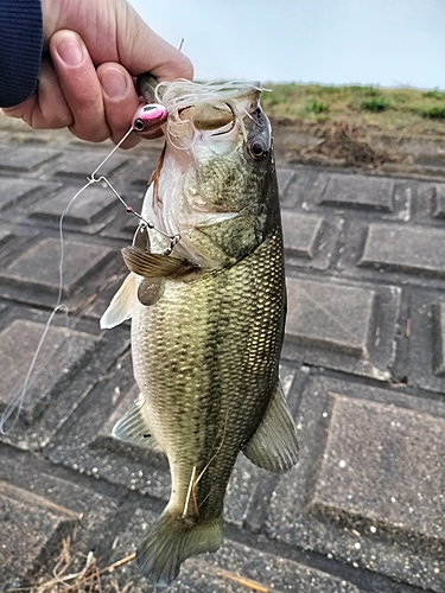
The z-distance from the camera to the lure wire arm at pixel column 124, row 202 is 48.9 cm.
